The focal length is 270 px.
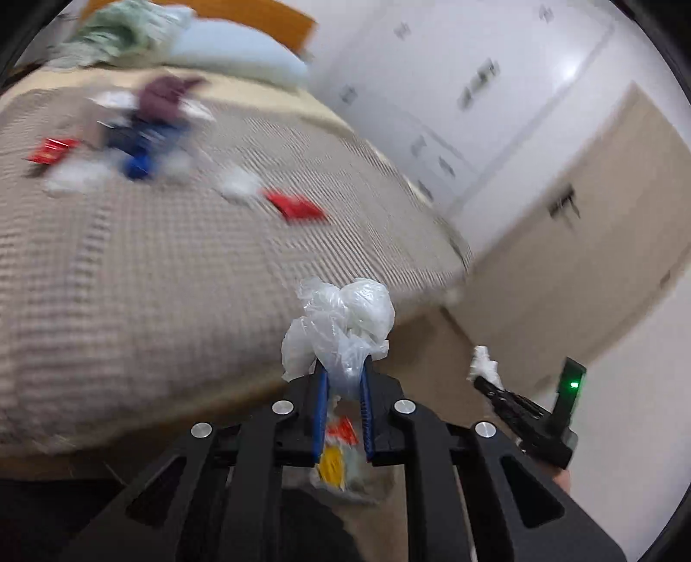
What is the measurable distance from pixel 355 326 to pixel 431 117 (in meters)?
1.764

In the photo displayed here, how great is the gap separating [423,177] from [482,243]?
0.549 m

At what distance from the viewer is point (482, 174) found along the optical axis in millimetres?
1262

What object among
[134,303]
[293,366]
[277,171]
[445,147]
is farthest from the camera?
[445,147]

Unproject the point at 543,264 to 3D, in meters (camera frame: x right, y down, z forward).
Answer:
(1.067, -0.153, 1.131)

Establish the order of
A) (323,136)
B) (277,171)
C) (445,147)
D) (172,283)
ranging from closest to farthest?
(172,283), (277,171), (323,136), (445,147)

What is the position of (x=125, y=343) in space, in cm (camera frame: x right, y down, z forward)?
(-16.5, 3.9, 15.1)

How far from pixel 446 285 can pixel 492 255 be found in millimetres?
972

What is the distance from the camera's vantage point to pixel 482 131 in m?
1.185

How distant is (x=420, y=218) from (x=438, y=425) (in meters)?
0.775

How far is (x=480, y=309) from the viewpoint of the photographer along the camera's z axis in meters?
1.394

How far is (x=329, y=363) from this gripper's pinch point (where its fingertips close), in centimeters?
2.2

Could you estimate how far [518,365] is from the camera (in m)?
1.281

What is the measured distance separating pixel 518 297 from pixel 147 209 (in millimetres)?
1564

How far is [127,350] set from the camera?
0.495ft

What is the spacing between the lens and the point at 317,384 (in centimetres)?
9.5

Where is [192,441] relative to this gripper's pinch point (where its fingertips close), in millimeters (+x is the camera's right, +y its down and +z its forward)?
(-43, 8, -71)

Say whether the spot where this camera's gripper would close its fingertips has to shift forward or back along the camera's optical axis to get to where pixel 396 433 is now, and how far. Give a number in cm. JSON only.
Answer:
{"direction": "back", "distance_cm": 5.7}

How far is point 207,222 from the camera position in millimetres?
275

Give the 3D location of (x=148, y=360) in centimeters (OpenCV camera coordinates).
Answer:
(-15.0, 5.2, 16.2)

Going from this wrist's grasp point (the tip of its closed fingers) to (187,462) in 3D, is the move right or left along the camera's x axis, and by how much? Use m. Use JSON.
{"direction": "left", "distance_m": 0.041}

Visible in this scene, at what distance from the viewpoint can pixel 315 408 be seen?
0.082m

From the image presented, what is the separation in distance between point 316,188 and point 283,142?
209mm

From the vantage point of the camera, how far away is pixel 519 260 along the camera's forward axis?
121.8 cm

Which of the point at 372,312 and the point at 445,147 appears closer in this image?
the point at 372,312

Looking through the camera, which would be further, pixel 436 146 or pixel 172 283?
pixel 436 146

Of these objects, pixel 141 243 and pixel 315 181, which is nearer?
pixel 141 243
